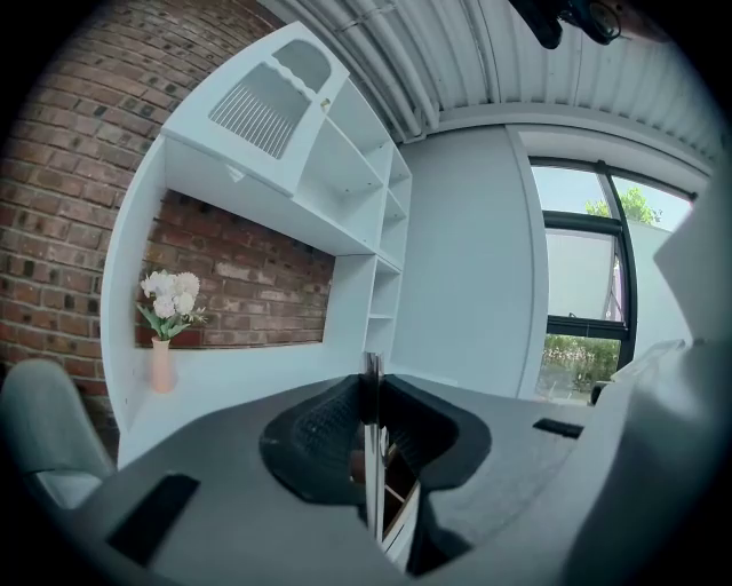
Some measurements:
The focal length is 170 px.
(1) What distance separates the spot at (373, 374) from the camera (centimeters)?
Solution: 9.3 cm
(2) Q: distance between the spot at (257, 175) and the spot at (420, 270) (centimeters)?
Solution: 94.5 cm
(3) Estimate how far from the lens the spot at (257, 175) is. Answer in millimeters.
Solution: 272 mm
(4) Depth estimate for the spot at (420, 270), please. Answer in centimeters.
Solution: 103.8 cm
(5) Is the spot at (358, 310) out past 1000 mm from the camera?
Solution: nope
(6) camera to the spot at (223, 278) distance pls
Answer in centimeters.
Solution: 48.2 cm
